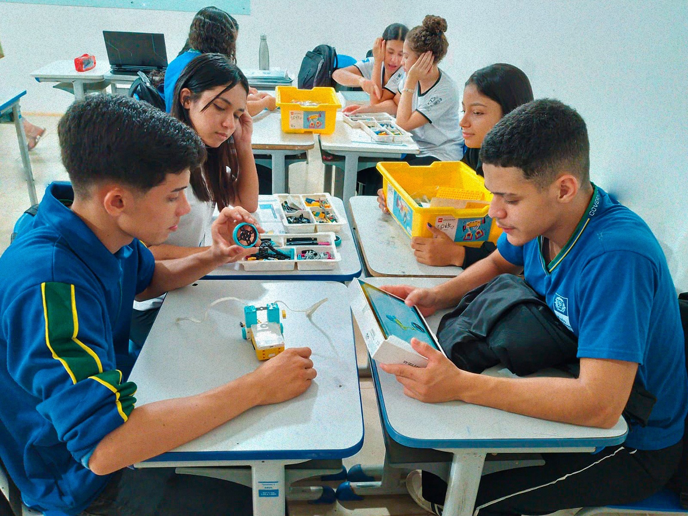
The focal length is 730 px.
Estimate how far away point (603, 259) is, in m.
1.342
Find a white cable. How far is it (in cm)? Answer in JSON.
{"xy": [244, 302], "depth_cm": 154.9}
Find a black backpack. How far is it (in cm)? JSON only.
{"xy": [318, 67], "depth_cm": 344.9}
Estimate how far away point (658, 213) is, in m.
1.714
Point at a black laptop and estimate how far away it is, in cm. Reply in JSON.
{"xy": [135, 51], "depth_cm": 337.0}
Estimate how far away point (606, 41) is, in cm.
192.9
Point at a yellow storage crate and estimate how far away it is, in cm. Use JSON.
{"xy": [439, 188], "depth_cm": 189.8}
